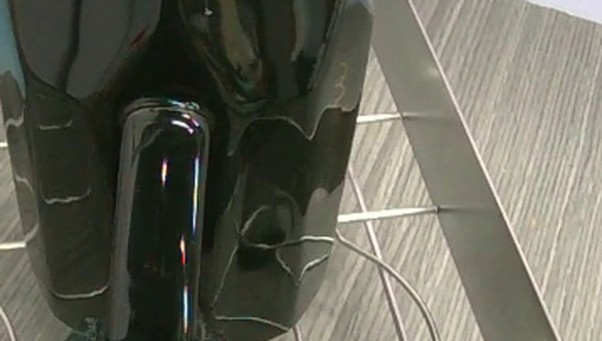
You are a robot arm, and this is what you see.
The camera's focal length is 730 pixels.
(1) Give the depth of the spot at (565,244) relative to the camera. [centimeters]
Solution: I'd say 30.1 centimeters.
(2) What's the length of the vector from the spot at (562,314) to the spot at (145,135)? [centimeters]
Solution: 20.3 centimeters
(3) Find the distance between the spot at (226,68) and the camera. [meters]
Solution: About 0.128 meters.
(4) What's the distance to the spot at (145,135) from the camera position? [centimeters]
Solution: Looks like 12.7 centimeters.
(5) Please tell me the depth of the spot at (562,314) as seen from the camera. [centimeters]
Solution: It's roughly 28.0 centimeters from the lens.
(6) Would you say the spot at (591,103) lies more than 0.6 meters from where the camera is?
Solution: Nope
